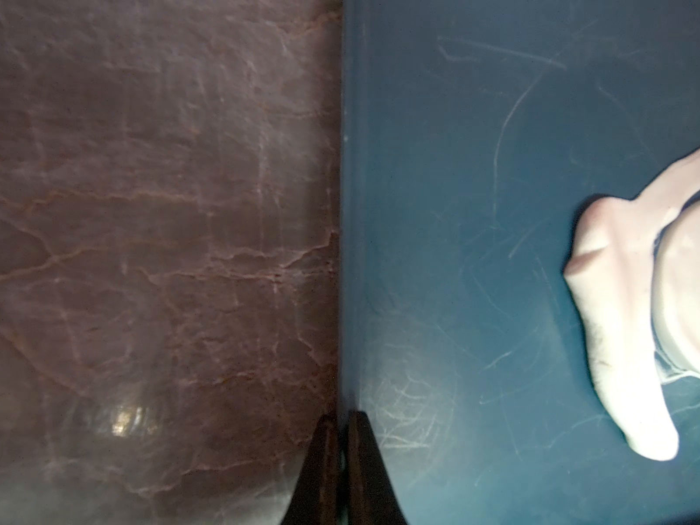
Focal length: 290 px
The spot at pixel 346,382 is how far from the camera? 9.7 centimeters
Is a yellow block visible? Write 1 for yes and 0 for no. 0
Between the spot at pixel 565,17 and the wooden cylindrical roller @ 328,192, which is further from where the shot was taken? I can't find the wooden cylindrical roller in this picture.
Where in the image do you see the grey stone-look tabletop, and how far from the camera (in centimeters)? 131,227, 8.2 centimeters
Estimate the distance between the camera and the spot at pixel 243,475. 9.4 centimeters
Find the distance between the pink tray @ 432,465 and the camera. The camera can't see the pink tray from here.
